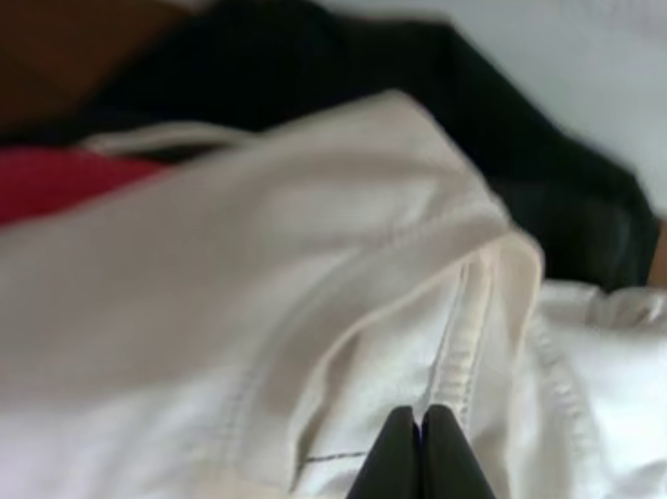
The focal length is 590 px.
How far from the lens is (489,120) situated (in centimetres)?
30.4

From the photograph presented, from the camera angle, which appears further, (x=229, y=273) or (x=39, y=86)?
(x=39, y=86)

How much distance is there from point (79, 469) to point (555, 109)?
0.280 meters

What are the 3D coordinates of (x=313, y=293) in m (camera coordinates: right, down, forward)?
(-0.005, 0.013, 0.180)

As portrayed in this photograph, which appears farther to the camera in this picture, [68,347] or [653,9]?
[653,9]

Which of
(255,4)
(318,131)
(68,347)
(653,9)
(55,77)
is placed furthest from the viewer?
(55,77)

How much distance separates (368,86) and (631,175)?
0.167 metres

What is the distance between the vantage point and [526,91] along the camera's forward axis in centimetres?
31.6

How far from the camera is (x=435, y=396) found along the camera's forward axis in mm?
175

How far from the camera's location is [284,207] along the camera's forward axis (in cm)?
19.0

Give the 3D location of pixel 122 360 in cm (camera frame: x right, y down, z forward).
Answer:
(-5.5, 2.9, 16.9)

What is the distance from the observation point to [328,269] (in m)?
0.183

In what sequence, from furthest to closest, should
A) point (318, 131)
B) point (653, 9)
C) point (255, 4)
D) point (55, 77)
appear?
point (55, 77) → point (255, 4) → point (653, 9) → point (318, 131)

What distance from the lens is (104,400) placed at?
6.51 inches

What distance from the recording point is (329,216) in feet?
0.619

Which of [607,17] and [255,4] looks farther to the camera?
[255,4]

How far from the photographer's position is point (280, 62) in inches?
12.55

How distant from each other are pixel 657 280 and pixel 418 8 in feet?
0.724

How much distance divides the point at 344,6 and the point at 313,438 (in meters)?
0.241

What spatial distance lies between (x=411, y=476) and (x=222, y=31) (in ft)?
1.018

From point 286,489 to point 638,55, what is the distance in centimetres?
24.7

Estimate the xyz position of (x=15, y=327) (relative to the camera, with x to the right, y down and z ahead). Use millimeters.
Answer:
(-84, 21, 173)

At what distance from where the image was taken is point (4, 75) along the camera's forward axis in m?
0.362
